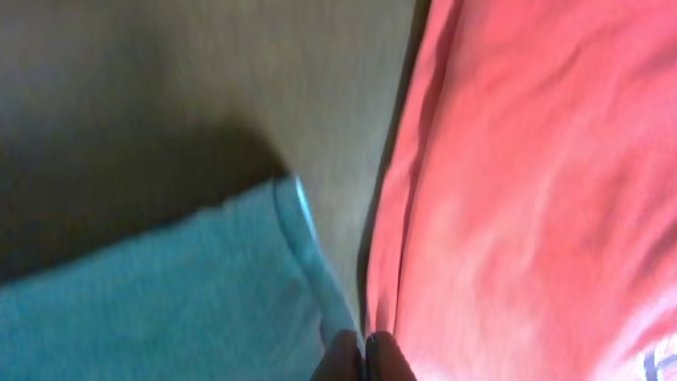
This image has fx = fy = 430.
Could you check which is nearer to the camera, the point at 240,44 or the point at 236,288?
point at 240,44

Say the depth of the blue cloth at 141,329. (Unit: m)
0.180

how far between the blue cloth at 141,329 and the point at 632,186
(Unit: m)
0.212

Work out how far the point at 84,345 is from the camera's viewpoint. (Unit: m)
0.180

